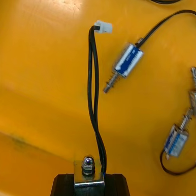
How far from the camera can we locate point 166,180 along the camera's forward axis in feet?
0.801

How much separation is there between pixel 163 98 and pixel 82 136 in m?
0.096

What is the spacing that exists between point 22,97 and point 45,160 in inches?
2.90

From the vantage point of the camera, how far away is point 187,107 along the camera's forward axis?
0.696 feet

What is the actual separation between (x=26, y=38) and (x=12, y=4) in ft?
0.107

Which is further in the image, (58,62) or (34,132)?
(34,132)

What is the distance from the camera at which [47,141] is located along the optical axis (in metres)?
0.226

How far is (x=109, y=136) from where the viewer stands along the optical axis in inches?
8.83

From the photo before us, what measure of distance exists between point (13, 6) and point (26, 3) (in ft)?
0.042

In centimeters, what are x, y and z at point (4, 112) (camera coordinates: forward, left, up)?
(21.4, 10.2, -1.5)

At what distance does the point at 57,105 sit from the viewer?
21.2 centimetres

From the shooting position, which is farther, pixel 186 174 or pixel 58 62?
pixel 186 174

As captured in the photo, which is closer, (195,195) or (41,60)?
(41,60)

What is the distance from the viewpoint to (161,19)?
0.183 meters

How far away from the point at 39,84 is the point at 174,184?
0.195 meters

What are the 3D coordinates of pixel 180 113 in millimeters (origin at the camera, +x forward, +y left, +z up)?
(215, -87, -16)

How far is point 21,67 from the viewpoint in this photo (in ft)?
0.647

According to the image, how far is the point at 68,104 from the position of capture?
21.1 cm

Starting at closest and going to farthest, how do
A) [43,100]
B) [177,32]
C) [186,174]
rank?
[177,32] < [43,100] < [186,174]

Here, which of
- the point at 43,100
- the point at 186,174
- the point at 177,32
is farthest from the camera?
the point at 186,174

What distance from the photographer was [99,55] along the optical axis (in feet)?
0.635

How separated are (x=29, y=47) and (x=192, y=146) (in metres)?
0.204

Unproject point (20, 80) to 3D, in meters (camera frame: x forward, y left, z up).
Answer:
(0.202, 0.080, 0.018)
